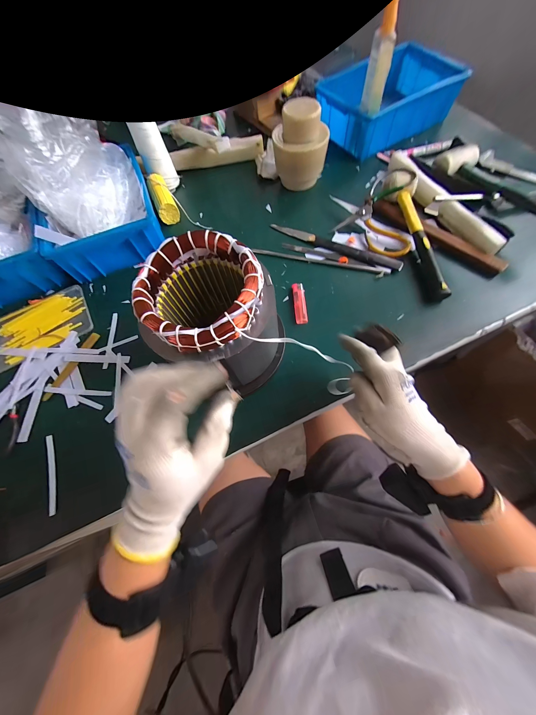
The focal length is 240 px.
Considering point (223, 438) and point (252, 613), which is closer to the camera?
point (223, 438)

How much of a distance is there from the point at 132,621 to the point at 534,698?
0.913ft

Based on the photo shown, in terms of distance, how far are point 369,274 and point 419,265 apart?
91mm

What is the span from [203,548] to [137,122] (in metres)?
0.745

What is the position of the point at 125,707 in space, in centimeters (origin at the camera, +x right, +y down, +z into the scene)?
(-11.8, 28.9, 19.7)

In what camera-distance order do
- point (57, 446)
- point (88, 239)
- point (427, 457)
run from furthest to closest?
point (88, 239)
point (57, 446)
point (427, 457)

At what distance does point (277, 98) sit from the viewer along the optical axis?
645mm

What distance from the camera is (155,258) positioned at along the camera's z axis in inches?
10.30

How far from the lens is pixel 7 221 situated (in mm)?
477

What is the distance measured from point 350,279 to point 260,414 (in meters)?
0.296

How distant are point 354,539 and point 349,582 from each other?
7.4cm

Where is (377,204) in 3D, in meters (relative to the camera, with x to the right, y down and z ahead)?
(0.233, -0.325, 0.507)

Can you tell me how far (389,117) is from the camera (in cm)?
51.6

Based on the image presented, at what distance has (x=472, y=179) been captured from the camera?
0.480m

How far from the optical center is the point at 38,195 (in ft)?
1.417

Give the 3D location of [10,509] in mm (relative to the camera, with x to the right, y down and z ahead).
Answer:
(-374, 221, 348)

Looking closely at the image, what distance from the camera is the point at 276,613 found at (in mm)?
305

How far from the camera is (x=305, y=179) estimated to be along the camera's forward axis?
1.706 feet

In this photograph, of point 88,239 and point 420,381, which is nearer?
point 88,239

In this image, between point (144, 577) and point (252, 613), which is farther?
point (252, 613)

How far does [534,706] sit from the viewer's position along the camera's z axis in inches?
5.69

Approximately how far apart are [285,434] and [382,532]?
27.53 inches

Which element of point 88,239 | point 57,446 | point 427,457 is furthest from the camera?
point 88,239
